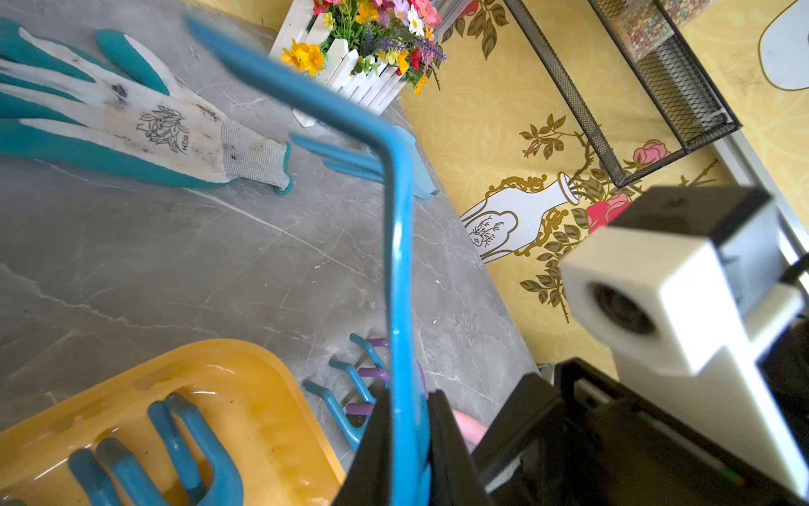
the teal glove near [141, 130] left or right of hand - left
axial distance tip to the teal glove - 0.18 meters
the teal glove up/down offset (gripper frame) - up 0.06 meters
